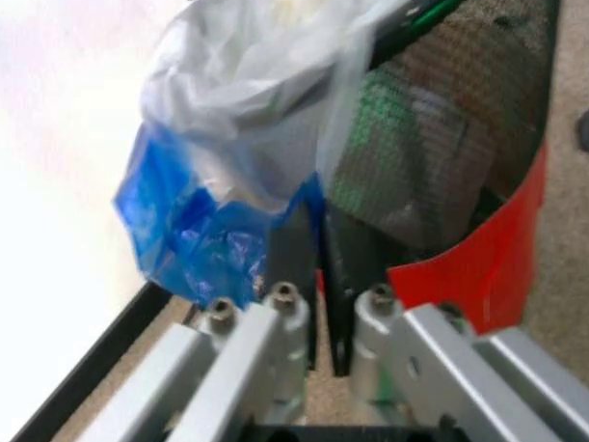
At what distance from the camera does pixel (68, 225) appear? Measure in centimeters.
43.3
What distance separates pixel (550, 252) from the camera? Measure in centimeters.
28.9
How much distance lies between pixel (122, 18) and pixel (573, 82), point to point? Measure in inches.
21.2
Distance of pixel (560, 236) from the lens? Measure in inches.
11.5
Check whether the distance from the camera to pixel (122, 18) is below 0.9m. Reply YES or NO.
YES.
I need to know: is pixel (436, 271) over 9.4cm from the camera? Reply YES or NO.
YES.
